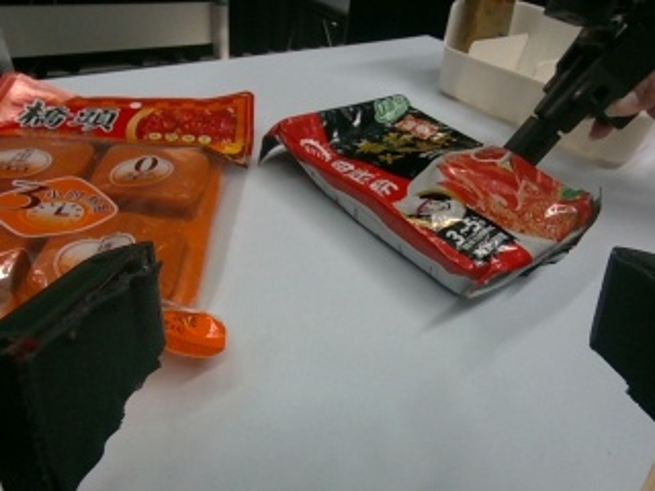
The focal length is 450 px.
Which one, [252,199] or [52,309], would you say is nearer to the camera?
[52,309]

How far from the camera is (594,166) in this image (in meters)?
0.403

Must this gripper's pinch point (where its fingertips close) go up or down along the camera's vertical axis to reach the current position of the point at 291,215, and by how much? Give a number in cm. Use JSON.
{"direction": "up", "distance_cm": 2.6}

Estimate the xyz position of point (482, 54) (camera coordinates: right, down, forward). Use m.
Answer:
(0.167, -0.207, 0.476)

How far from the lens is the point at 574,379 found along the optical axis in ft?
0.682

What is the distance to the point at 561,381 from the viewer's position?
20.6 cm

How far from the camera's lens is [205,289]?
0.225 meters

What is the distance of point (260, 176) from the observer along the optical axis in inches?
12.43

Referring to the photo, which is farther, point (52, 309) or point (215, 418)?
point (215, 418)

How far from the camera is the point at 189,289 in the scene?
0.713 feet

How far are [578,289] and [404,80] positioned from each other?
0.347m

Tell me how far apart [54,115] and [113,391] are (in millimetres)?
327

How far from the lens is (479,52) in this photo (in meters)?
0.470

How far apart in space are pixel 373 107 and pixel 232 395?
0.870ft

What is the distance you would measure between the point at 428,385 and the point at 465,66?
0.375 metres

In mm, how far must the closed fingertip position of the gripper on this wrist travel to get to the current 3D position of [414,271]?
149

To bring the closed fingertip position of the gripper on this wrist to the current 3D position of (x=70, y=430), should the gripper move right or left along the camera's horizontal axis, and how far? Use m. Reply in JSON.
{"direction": "left", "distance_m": 0.048}

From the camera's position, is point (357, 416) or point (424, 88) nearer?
point (357, 416)

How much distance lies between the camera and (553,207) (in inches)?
10.48

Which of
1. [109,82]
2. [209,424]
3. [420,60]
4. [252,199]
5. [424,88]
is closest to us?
[209,424]

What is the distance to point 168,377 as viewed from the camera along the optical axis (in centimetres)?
18.4

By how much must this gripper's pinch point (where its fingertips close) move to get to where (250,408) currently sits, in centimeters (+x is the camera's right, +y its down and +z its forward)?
(-4.2, 5.7, 6.4)

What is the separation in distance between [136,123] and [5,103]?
0.092 metres

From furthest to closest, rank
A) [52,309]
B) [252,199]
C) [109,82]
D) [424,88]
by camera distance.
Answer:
[424,88]
[109,82]
[252,199]
[52,309]

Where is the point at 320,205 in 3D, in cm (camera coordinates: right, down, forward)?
(-0.5, -2.7, 29.8)

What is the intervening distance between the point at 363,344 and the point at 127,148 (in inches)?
7.67

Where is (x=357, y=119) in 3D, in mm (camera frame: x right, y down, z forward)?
(24, -99, 351)
